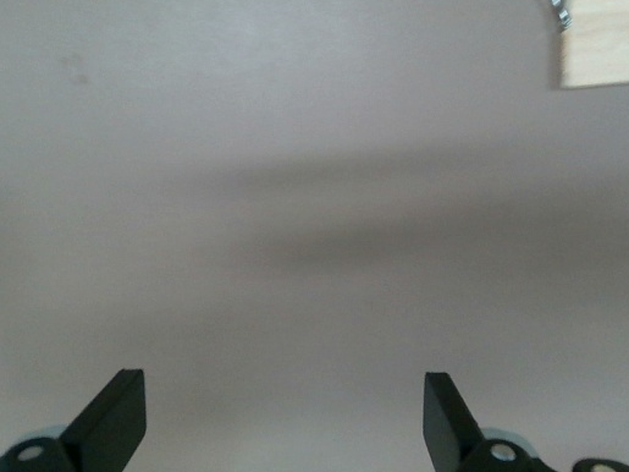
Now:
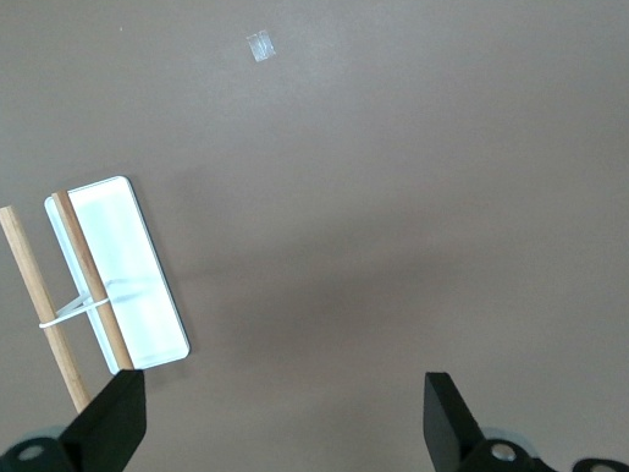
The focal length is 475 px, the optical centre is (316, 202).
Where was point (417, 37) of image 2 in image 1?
[247, 95]
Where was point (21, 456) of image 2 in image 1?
on the gripper
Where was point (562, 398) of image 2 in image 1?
[344, 468]
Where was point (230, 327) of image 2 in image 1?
[10, 356]
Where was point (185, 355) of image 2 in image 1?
out of view
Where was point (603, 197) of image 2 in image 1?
[415, 291]
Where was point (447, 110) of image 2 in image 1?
[269, 177]
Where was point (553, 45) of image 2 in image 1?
[390, 132]
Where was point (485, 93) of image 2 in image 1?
[311, 167]
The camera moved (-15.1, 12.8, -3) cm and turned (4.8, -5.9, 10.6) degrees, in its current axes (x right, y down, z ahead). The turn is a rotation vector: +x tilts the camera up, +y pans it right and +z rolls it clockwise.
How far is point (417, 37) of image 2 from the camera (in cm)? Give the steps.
Match in image 1: (247, 95)
Lens distortion: small
With the camera's turn undone = (247, 95) rotated by (-4.8, 5.9, -10.6) degrees = (282, 147)
Disparity in x = 282 - 417 = -135 px
Pixels from centre = 282 - 316 = -34 px
Depth = (focal length * move right - pixels from centre * move ahead) / disparity = (475 * (-15.1) - (-34) * (-3)) / (-135) = (-7172.5 - 102) / (-135) = -7274.5 / (-135) = 53.9 cm
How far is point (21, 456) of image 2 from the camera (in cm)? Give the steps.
Match in image 1: it moves with the camera, so can't triangulate
Depth ≈ 10.2 cm
